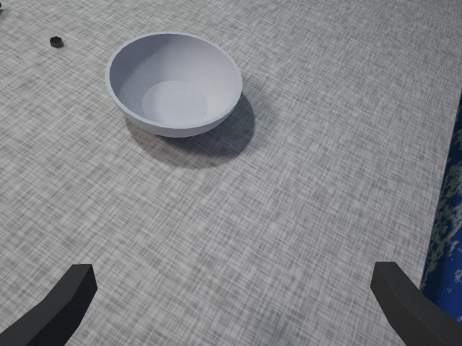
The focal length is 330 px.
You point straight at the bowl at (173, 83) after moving 2.1in left and 1.5in up.
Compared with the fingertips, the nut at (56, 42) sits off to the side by 6.5in left.
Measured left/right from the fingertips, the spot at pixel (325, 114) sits 3.6in right.
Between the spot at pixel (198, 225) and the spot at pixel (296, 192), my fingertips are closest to the spot at pixel (198, 225).
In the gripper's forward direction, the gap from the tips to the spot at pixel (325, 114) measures 8.5in.
